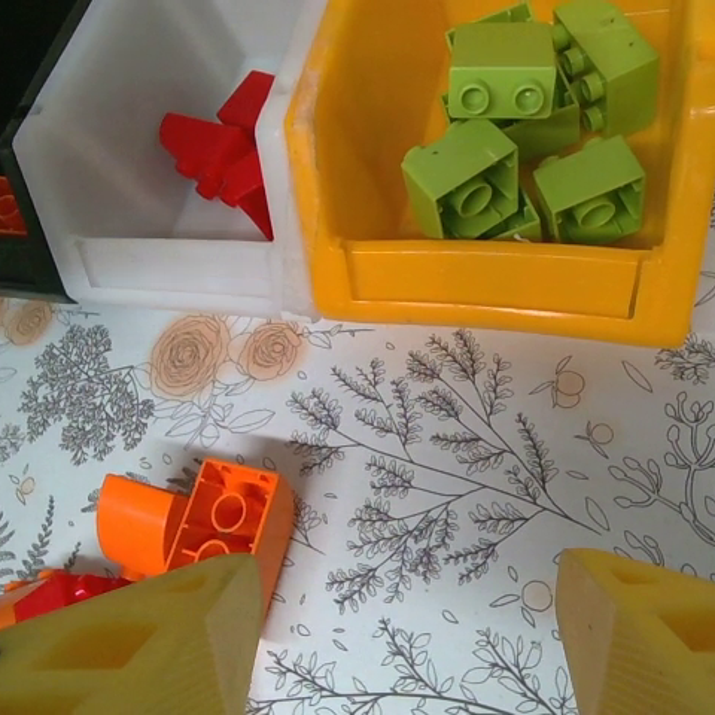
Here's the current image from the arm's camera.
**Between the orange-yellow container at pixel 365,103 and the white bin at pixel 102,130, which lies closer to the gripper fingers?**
the orange-yellow container

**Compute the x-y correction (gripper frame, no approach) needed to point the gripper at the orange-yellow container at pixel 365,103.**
left 0.013 m / up 0.066 m

